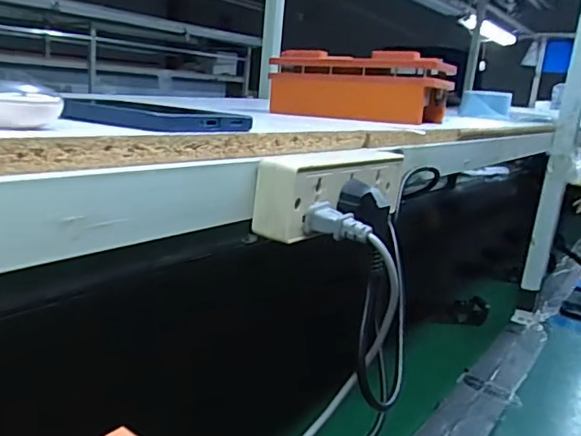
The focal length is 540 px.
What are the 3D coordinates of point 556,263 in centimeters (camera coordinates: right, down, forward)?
(87.9, 15.0, 184.8)

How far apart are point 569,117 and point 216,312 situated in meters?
1.132

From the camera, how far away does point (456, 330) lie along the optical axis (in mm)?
1147

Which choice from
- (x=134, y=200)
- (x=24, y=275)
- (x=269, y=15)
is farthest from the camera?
(x=269, y=15)

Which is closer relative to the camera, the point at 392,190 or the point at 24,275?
the point at 392,190

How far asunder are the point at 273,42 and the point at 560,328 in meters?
1.116

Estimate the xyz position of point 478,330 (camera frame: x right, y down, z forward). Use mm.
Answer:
(408, 244, 1199)

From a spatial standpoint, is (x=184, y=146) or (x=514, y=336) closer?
(x=184, y=146)

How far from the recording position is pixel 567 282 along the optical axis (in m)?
1.762

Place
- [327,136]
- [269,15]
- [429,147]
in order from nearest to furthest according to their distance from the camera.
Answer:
[327,136], [429,147], [269,15]

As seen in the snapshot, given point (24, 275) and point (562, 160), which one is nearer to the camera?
point (24, 275)

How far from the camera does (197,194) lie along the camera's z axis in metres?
0.309

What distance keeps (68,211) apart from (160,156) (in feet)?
0.203

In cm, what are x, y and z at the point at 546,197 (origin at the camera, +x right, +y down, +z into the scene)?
(58.6, -4.8, 127.7)

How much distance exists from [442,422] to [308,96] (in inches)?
21.55

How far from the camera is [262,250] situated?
178.6cm

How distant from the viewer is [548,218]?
1.279m

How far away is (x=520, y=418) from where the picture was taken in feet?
3.080

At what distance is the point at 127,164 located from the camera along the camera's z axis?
10.51 inches

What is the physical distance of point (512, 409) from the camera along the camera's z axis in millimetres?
957

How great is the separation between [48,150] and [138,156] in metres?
0.051

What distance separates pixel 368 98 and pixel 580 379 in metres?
0.765

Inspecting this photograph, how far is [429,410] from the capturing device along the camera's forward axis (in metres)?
0.887
